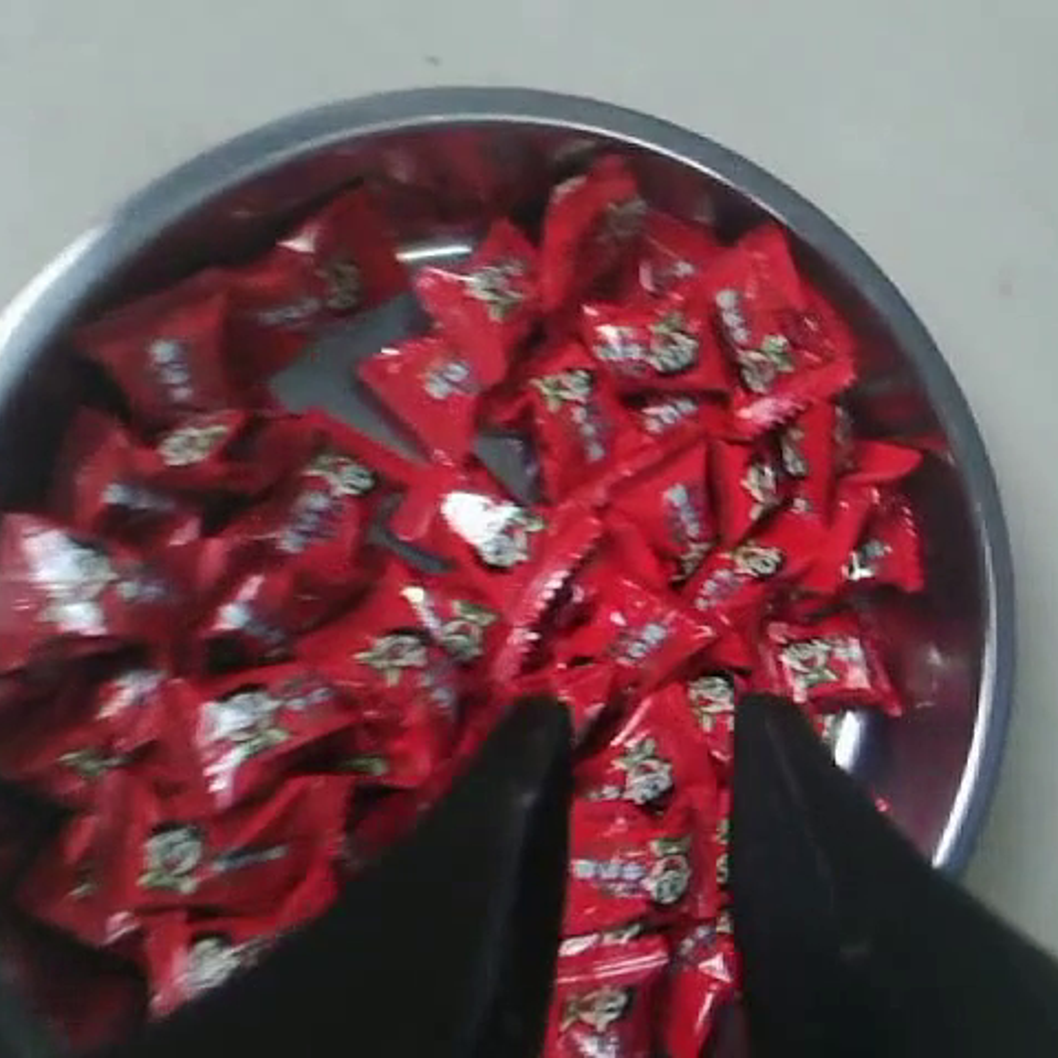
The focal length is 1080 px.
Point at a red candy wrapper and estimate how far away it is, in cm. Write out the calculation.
Position in the image: (333, 270)
Edges: (232, 331), (389, 233)
Span in the image = sqrt((389 - 232)^2 + (331 - 233)^2) = 185 px
Real span ≈ 4.1 cm
Depth = focal length * real span / span in the image = 1080 * 4.1 / 185 = 23.9 cm
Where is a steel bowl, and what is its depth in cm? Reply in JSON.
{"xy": [474, 153], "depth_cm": 24.5}
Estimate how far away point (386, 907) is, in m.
0.07
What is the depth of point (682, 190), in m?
0.26
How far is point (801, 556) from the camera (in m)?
0.26
